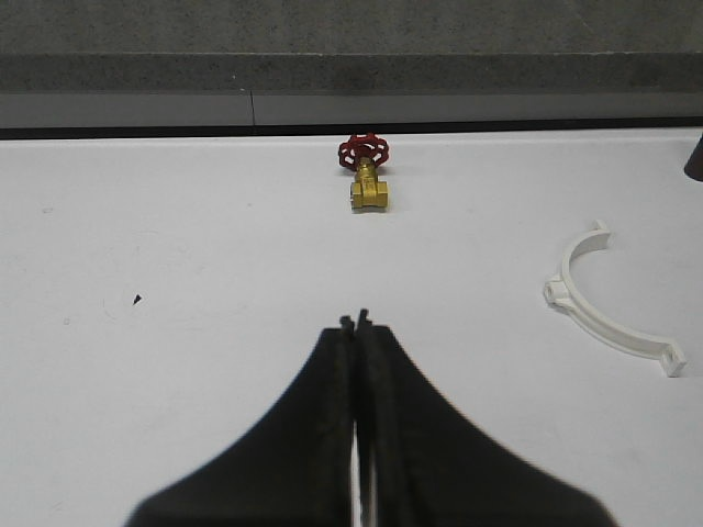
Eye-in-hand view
How far is the spot at x=477, y=273 from where the picture was taken? Use a full sentence.
Answer: The camera is separated from the spot at x=477, y=273 by 462 mm.
Is the spot at x=62, y=501 or is the spot at x=202, y=363 the farther one from the camera? Use a full sentence.
Answer: Of the spot at x=62, y=501 and the spot at x=202, y=363, the camera is farther from the spot at x=202, y=363.
Give me the range from the camera to the spot at x=498, y=262. Use a full sentence.
Answer: Seen from the camera, the spot at x=498, y=262 lies at a depth of 472 mm.
Which is nearest the camera out of the spot at x=593, y=378 and the spot at x=131, y=488? Use a full sentence.
Answer: In the comparison between the spot at x=593, y=378 and the spot at x=131, y=488, the closer to the camera is the spot at x=131, y=488.
Find the distance between the spot at x=479, y=310 and the camera. Use a full sentence.
Answer: The camera sees the spot at x=479, y=310 at a depth of 433 mm.
I'd like to know the distance between the spot at x=498, y=262 and the spot at x=202, y=363. Use a full sentence.
Answer: A string stretched from the spot at x=498, y=262 to the spot at x=202, y=363 would measure 259 mm.
